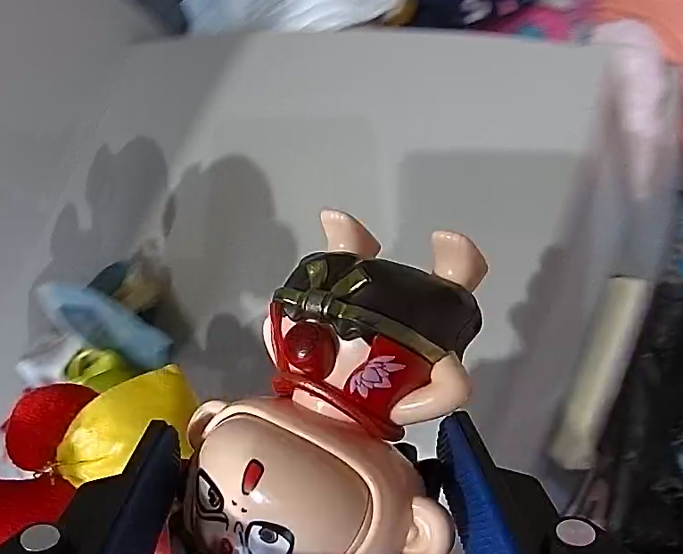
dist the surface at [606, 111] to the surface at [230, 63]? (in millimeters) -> 278mm
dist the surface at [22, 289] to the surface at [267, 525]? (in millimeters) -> 466mm
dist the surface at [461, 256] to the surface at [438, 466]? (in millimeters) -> 48mm
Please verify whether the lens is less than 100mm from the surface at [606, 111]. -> No
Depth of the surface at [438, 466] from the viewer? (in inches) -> 4.4in
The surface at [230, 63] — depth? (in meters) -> 0.394m
